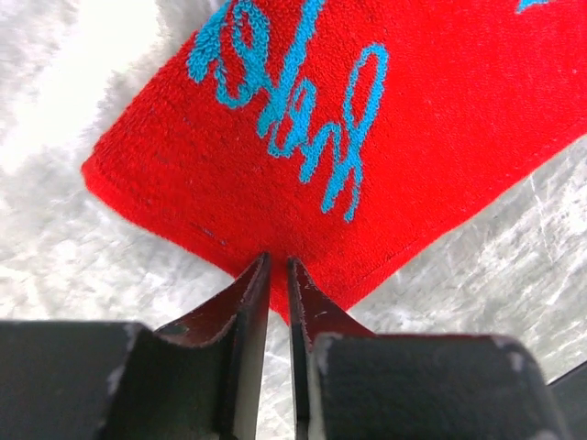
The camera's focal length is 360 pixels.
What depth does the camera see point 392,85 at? 12 cm
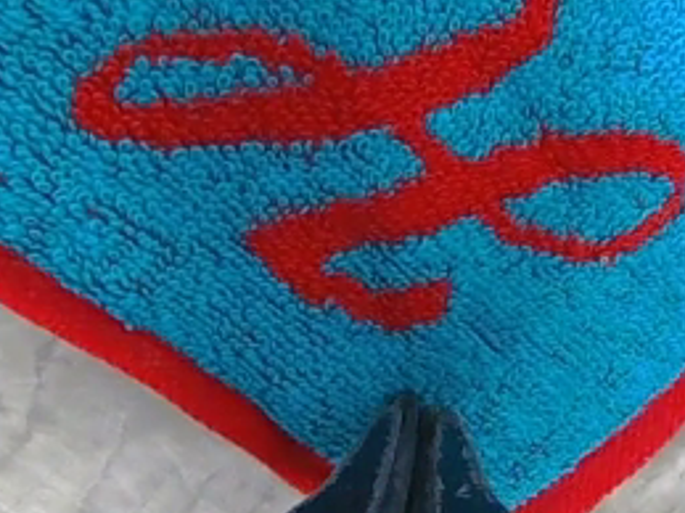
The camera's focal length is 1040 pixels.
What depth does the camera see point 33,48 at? 11 cm
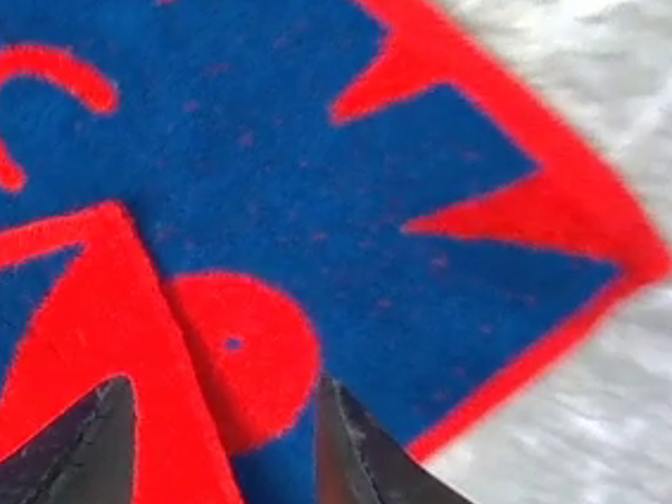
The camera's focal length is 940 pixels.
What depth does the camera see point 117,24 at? 22 cm
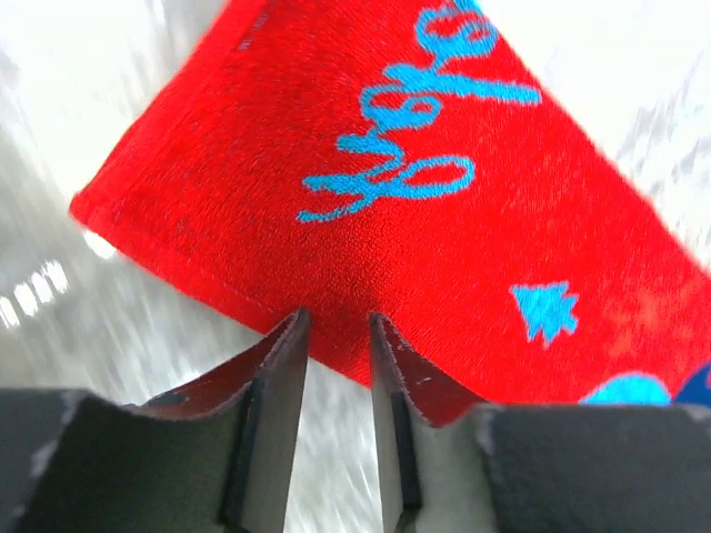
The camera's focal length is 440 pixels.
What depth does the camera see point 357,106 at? 14 cm
